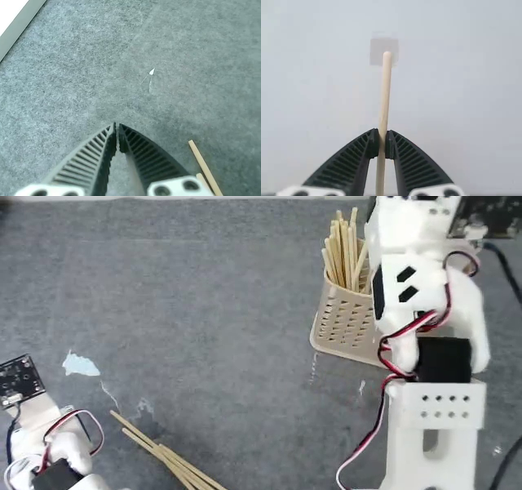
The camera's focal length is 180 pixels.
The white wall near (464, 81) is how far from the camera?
15.8 inches
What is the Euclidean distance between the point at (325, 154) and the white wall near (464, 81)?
14.6 inches
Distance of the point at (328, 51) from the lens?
15.0 inches
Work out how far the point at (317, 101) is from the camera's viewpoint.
16.3 inches
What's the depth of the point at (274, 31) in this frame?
14.6 inches
